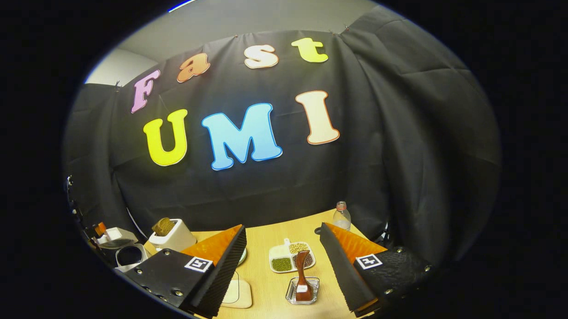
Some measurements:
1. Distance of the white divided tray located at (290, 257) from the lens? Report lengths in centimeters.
About 39.4 cm.
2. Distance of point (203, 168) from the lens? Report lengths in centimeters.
About 63.7 cm.
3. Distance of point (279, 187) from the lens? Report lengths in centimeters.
About 68.6 cm.
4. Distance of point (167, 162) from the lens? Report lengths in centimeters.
About 59.9 cm.
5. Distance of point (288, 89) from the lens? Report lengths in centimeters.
About 66.3 cm.
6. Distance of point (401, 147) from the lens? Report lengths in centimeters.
About 52.6 cm.
